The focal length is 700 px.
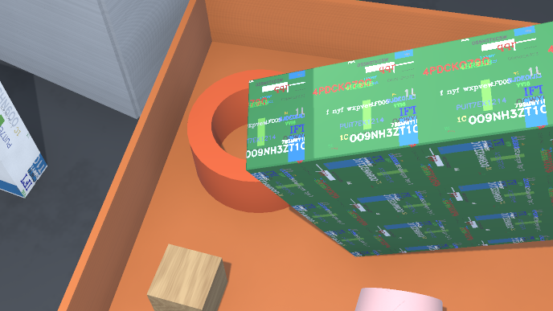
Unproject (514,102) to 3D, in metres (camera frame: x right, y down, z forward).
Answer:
(0.114, -0.025, 0.339)

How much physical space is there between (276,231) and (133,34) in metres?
0.20

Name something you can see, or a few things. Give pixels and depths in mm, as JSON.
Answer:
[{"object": "cube", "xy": [188, 287], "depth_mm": 499}]

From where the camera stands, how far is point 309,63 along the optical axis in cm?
67.7

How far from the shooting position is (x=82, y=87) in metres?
0.66

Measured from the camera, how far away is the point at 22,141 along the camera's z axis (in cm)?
58.0

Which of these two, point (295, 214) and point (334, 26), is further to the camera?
point (334, 26)

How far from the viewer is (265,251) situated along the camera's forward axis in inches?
22.19

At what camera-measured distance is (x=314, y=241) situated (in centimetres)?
56.7

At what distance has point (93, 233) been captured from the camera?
1.633 feet

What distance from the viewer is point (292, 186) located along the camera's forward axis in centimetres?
41.0

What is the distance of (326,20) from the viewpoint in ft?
2.10

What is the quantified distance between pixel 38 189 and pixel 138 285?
0.448ft

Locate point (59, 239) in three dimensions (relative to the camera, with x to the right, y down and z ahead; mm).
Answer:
(-180, 70, 582)

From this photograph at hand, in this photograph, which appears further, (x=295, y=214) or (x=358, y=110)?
(x=295, y=214)

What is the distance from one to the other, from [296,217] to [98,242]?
0.542 ft

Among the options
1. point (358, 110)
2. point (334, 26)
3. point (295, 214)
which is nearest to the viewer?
point (358, 110)

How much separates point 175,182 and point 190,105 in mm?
85
